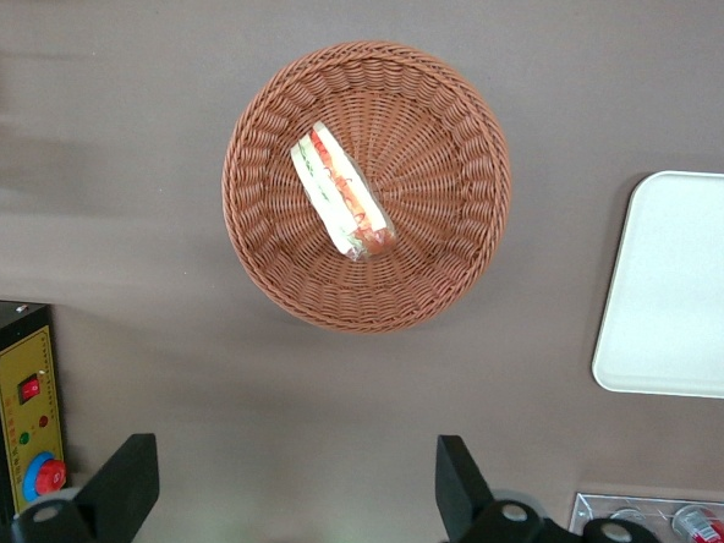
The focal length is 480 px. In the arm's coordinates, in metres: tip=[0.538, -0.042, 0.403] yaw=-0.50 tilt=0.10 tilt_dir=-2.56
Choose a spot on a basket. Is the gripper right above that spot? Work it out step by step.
Basket: at (454, 253)
Going straight down, the gripper lands at: (339, 249)
Error right in the picture ≈ 0.127 m
Error up in the picture ≈ -0.003 m
Picture right, in the arm's axes = (cos(yaw), sin(yaw)) = (cos(-0.50), sin(-0.50)) = (0.878, -0.479)
Picture up, in the arm's axes = (-sin(yaw), cos(yaw)) = (0.479, 0.878)
Move = error right × picture right + error up × picture up = 0.127 × (0.878, -0.479) + (-0.003) × (0.479, 0.878) = (0.110, -0.063) m
Goal = tip + move = (0.538, -0.042) + (0.110, -0.063) = (0.648, -0.105) m
Length of the move = √(0.110² + (-0.063)²) = 0.127 m
Lined up (within 0.02 m)? 0.127 ≥ 0.02, so no
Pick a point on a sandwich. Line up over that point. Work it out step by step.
Sandwich: at (343, 195)
Going straight down, the gripper lands at: (339, 249)
Error right in the picture ≈ 0.007 m
Error up in the picture ≈ 0.066 m
Picture right, in the arm's axes = (cos(yaw), sin(yaw)) = (cos(-0.50), sin(-0.50)) = (0.878, -0.479)
Picture up, in the arm's axes = (-sin(yaw), cos(yaw)) = (0.479, 0.878)
Move = error right × picture right + error up × picture up = 0.007 × (0.878, -0.479) + 0.066 × (0.479, 0.878) = (0.038, 0.055) m
Goal = tip + move = (0.538, -0.042) + (0.038, 0.055) = (0.576, 0.013) m
Length of the move = √(0.038² + 0.055²) = 0.067 m
Lined up before moving (within 0.02 m)? 0.067 ≥ 0.02, so no
